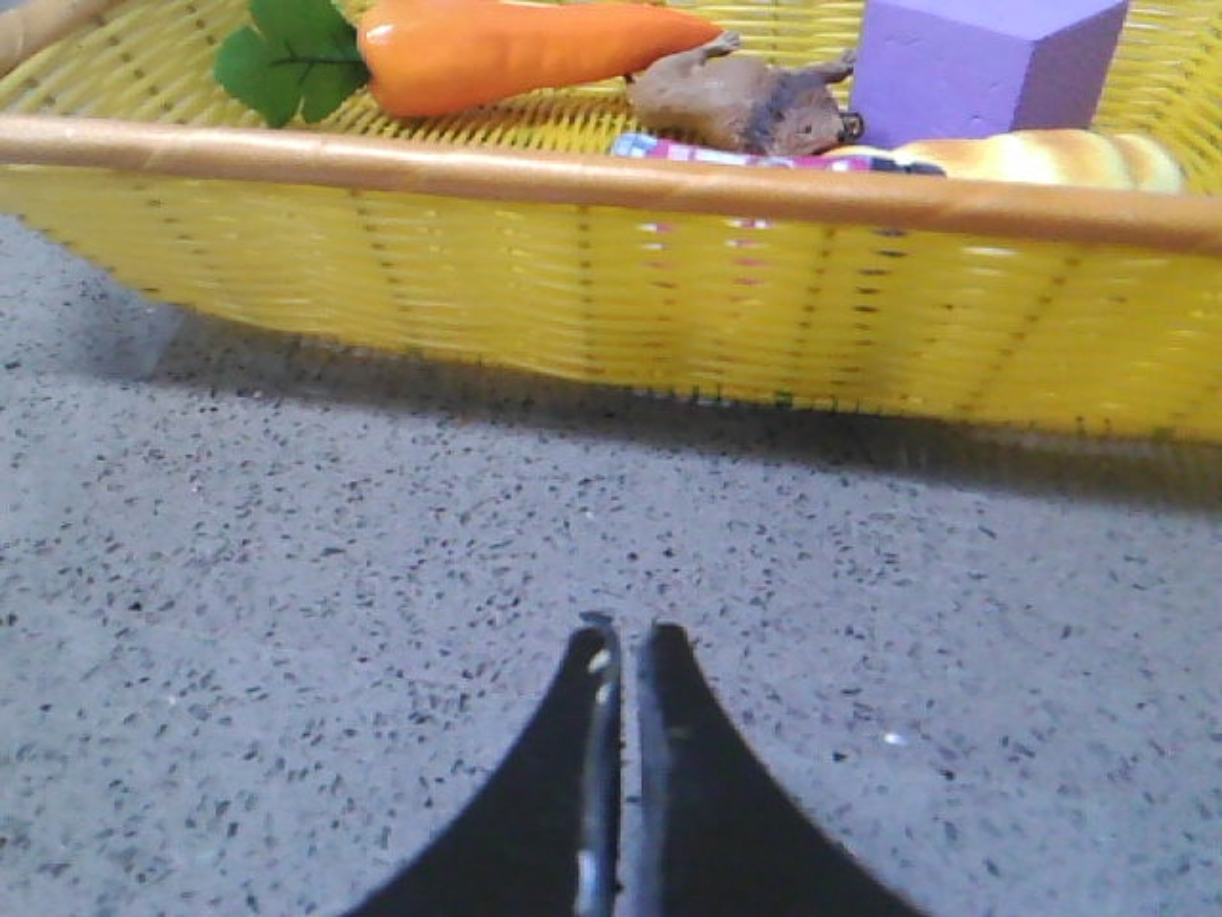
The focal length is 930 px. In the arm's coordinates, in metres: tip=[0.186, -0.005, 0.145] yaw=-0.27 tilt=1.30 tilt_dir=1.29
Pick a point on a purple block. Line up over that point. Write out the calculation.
Purple block: pixel (948, 67)
Where the gripper would land: (618, 877)
Offset right in the picture ≈ 0.112 m
Offset up in the picture ≈ 0.240 m
Picture right, in the arm's axes = (cos(yaw), sin(yaw)) = (cos(-0.27), sin(-0.27)) = (0.964, -0.267)
Picture up, in the arm's axes = (-sin(yaw), cos(yaw)) = (0.267, 0.964)
Move = offset right * picture right + offset up * picture up = 0.112 * (0.964, -0.267) + 0.240 * (0.267, 0.964) = (0.172, 0.201) m
Target = tip + move = (0.186, -0.005) + (0.172, 0.201) = (0.358, 0.196) m
Length of the move = sqrt(0.172^2 + 0.201^2) = 0.265 m
Already lined up (within 0.02 m)? 0.265 >= 0.02, so no
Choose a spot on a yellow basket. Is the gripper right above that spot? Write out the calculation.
Yellow basket: pixel (485, 237)
Where the gripper would land: (618, 877)
Offset right in the picture ≈ -0.024 m
Offset up in the picture ≈ 0.093 m
Picture right, in the arm's axes = (cos(yaw), sin(yaw)) = (cos(-0.27), sin(-0.27)) = (0.964, -0.267)
Picture up, in the arm's axes = (-sin(yaw), cos(yaw)) = (0.267, 0.964)
Move = offset right * picture right + offset up * picture up = -0.024 * (0.964, -0.267) + 0.093 * (0.267, 0.964) = (0.002, 0.096) m
Target = tip + move = (0.186, -0.005) + (0.002, 0.096) = (0.188, 0.091) m
Length of the move = sqrt(0.002^2 + 0.096^2) = 0.096 m
Lined up (within 0.02 m)? 0.096 >= 0.02, so no
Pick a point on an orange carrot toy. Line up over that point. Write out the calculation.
Orange carrot toy: pixel (430, 56)
Where the gripper would land: (618, 877)
Offset right in the picture ≈ -0.062 m
Offset up in the picture ≈ 0.280 m
Picture right, in the arm's axes = (cos(yaw), sin(yaw)) = (cos(-0.27), sin(-0.27)) = (0.964, -0.267)
Picture up, in the arm's axes = (-sin(yaw), cos(yaw)) = (0.267, 0.964)
Move = offset right * picture right + offset up * picture up = -0.062 * (0.964, -0.267) + 0.280 * (0.267, 0.964) = (0.015, 0.286) m
Target = tip + move = (0.186, -0.005) + (0.015, 0.286) = (0.201, 0.281) m
Length of the move = sqrt(0.015^2 + 0.286^2) = 0.286 m
Already lined up (within 0.02 m)? 0.286 >= 0.02, so no
